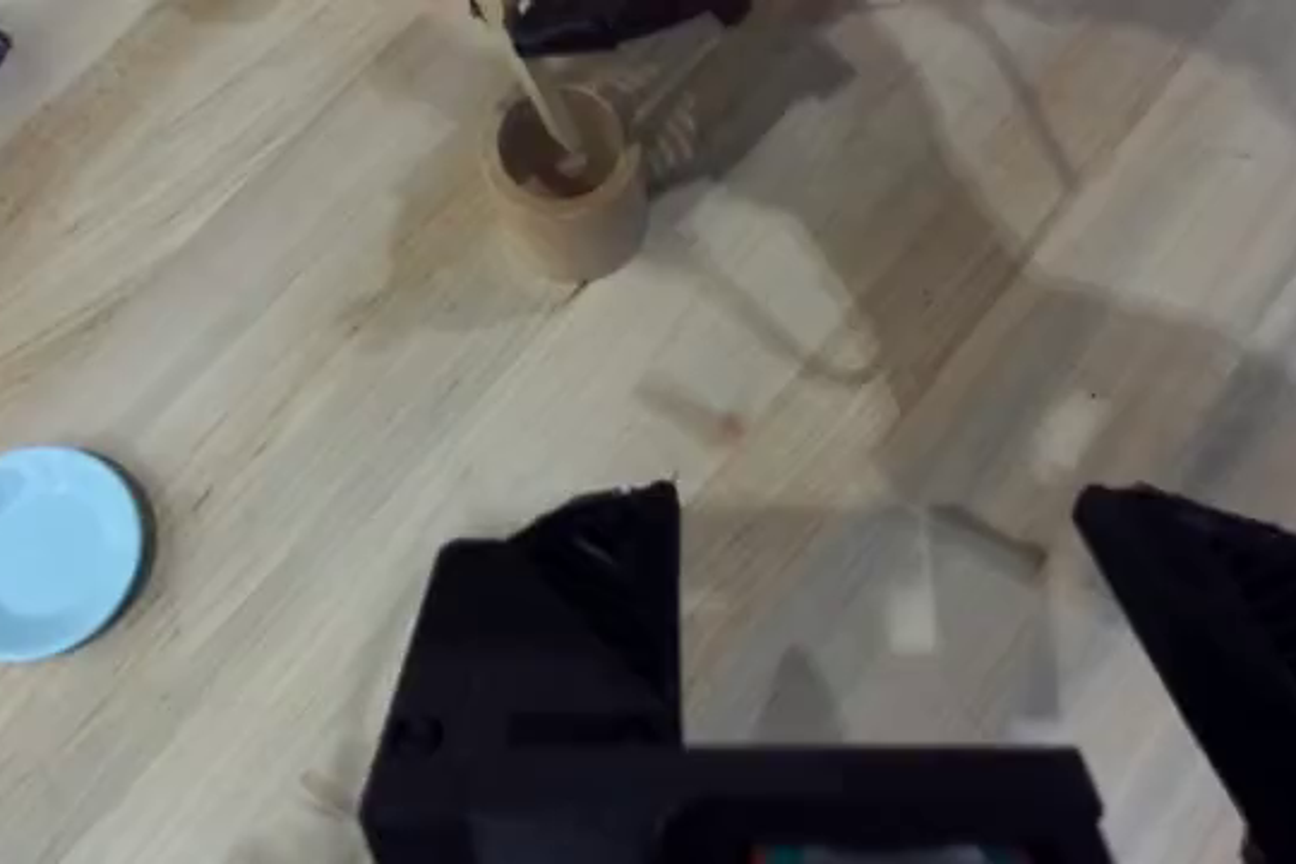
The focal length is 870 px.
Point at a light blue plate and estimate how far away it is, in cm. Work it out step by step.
Pixel: (34, 529)
Opposite edges: (33, 447), (33, 658)
Span in the image = 658 − 447 = 211 px
Actual span ≈ 7.8 cm
Depth = focal length × actual span ÷ span in the image = 870 × 7.8 ÷ 211 = 32.2 cm
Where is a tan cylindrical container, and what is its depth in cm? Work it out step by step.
Pixel: (570, 212)
Opposite edges: (497, 210), (640, 162)
Span in the image = √((640 − 497)² + (210 − 162)²) = 151 px
Actual span ≈ 5.3 cm
Depth = focal length × actual span ÷ span in the image = 870 × 5.3 ÷ 151 = 30.5 cm
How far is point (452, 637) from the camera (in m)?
0.12
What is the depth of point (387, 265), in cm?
36.0
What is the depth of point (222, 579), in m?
0.33
